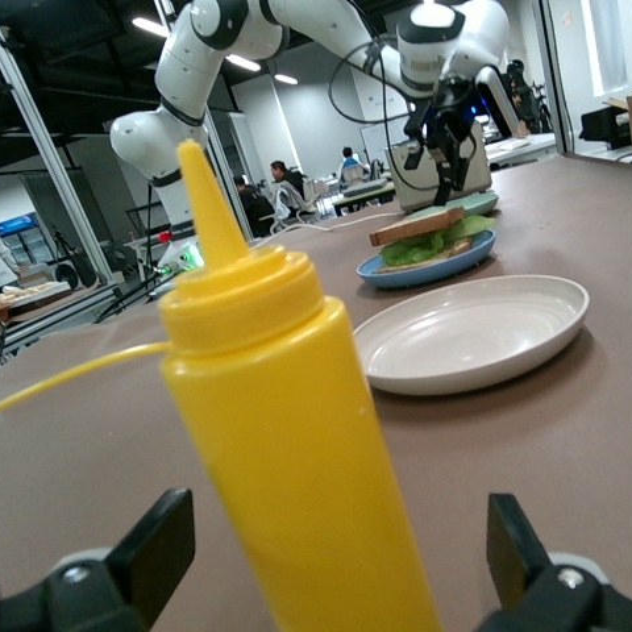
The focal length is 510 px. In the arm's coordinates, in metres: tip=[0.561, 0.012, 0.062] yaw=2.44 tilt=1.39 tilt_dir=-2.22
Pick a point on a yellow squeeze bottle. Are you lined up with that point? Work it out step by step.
Yellow squeeze bottle: pixel (283, 435)
Spot straight below the gripper: (344, 503)
Error right in the image ≈ -0.003 m
Error up in the image ≈ -0.023 m, ignoring height (the point only appears above the landing spot because of the viewpoint)
Image right, in the arm's axes = (cos(yaw), sin(yaw)) = (cos(2.44), sin(2.44)) = (-0.764, 0.645)
Image up, in the arm's axes = (-sin(yaw), cos(yaw)) = (-0.645, -0.764)
Move = error right × image right + error up × image up = -0.003 × (-0.764, 0.645) + (-0.023) × (-0.645, -0.764) = (0.017, 0.016) m
New position = tip + move = (0.561, 0.012) + (0.017, 0.016) = (0.578, 0.028) m
Length of the move = √(0.017² + 0.016²) = 0.023 m
Lined up (within 0.02 m)? 0.023 ≥ 0.02, so no
